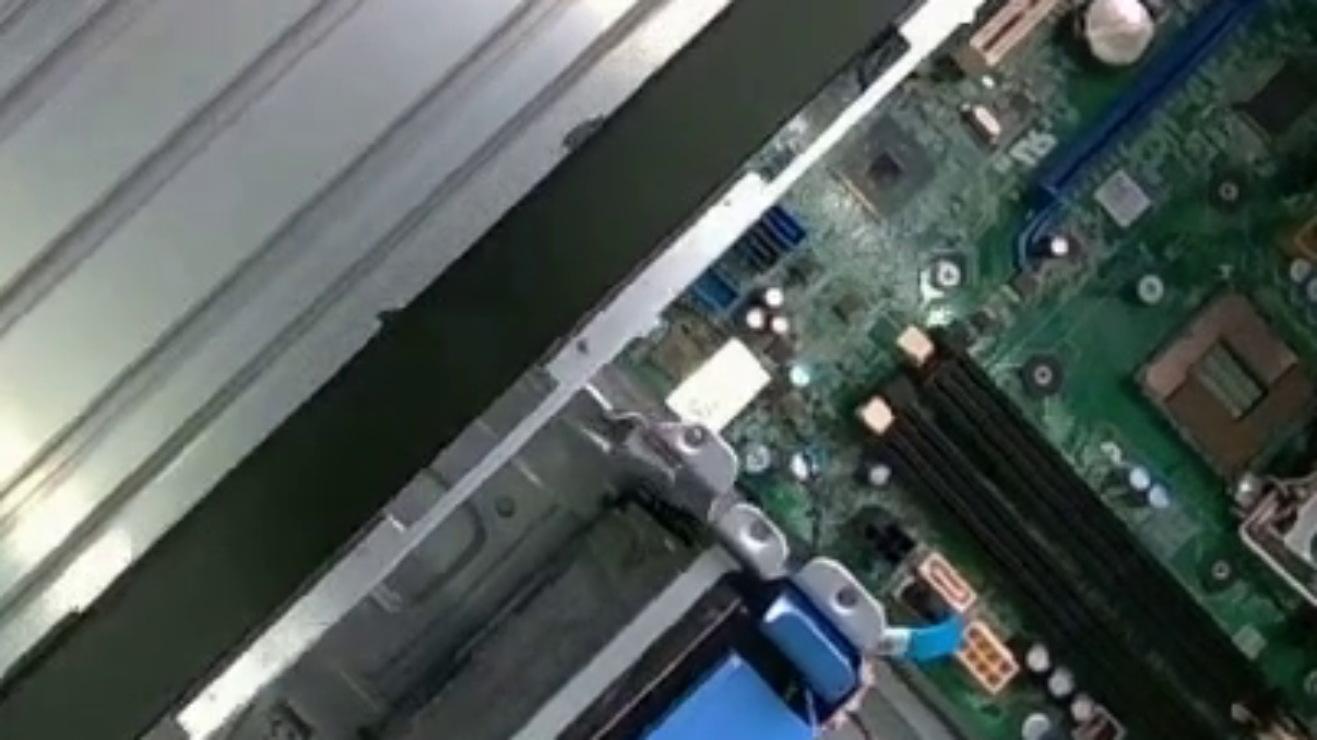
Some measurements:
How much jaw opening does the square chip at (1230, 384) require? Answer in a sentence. From the image, the width of the square chip at (1230, 384) is estimated at 3.8 centimetres.
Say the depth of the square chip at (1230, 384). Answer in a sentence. Measured from the camera, the square chip at (1230, 384) is 35.8 centimetres away.
